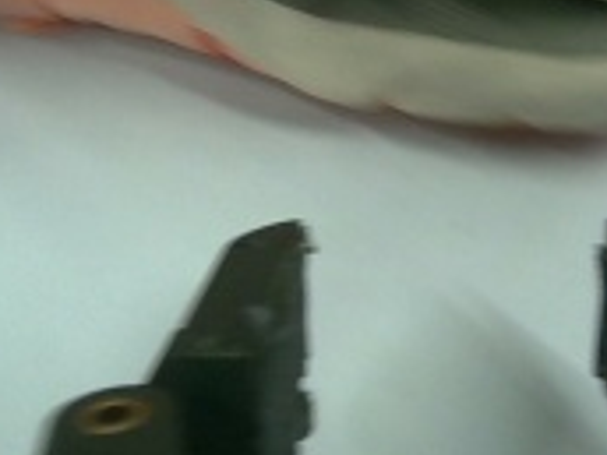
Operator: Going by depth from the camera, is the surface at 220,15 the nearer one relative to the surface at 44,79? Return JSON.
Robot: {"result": true}
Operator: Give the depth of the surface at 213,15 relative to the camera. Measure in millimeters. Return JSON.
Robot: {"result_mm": 150}
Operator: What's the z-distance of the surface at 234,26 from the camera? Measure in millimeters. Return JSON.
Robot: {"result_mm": 149}
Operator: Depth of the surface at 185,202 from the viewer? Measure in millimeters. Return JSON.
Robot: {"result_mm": 153}
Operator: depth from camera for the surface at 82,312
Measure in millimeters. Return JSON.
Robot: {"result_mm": 143}
